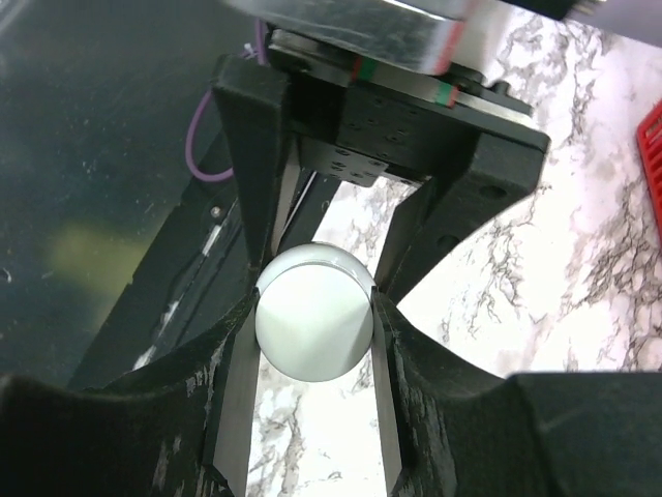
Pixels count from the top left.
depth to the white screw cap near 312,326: 13.1 cm
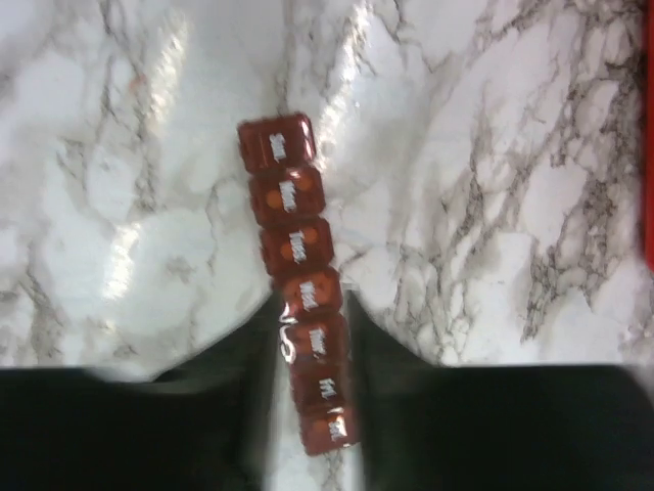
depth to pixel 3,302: 22.5 cm
